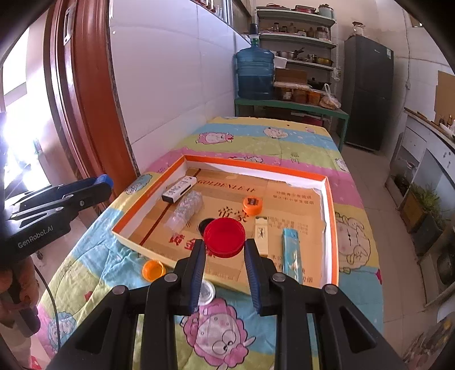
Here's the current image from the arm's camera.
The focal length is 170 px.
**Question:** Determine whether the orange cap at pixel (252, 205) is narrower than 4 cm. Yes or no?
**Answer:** yes

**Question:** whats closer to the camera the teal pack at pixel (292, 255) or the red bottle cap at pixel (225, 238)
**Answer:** the red bottle cap

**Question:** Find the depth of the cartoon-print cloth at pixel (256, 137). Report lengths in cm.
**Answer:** 51.8 cm

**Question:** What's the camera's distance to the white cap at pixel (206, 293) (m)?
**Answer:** 0.174 m

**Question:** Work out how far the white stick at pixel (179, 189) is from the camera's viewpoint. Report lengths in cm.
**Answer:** 29.7 cm

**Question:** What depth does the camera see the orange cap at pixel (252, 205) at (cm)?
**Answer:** 26.0 cm

